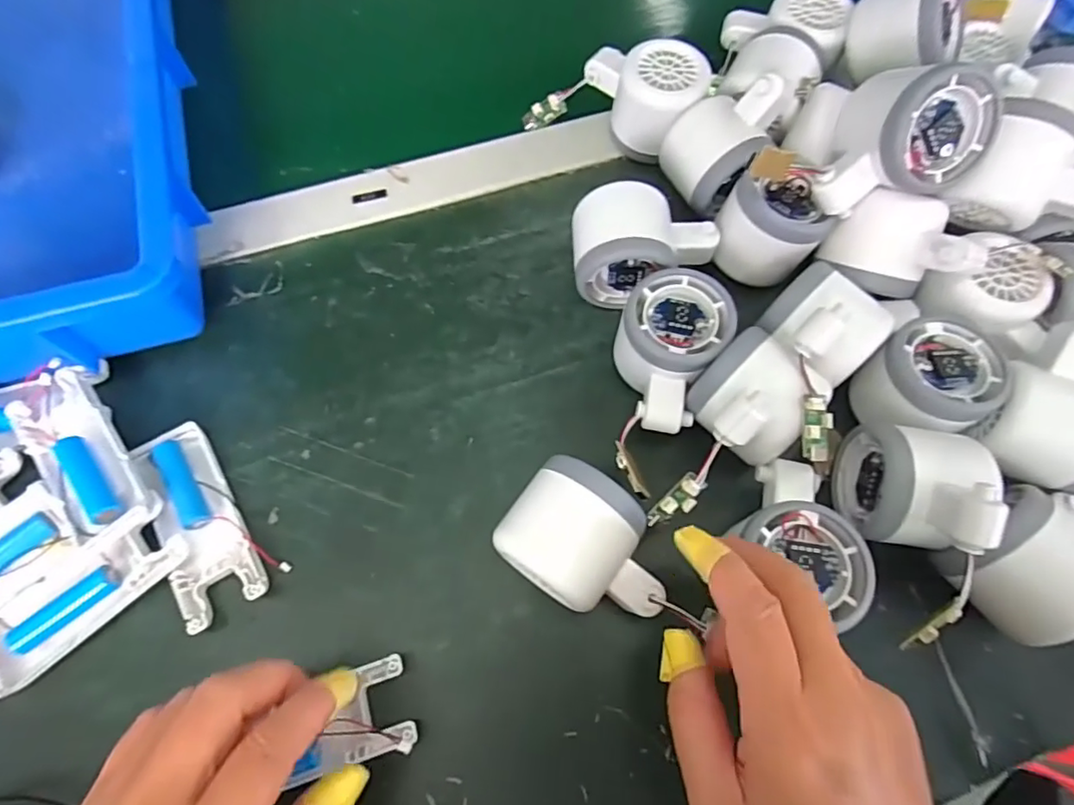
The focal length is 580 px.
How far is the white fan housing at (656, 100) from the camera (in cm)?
39.4
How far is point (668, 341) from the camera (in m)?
0.298
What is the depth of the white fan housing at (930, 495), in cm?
27.9
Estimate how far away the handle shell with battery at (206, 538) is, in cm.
30.2
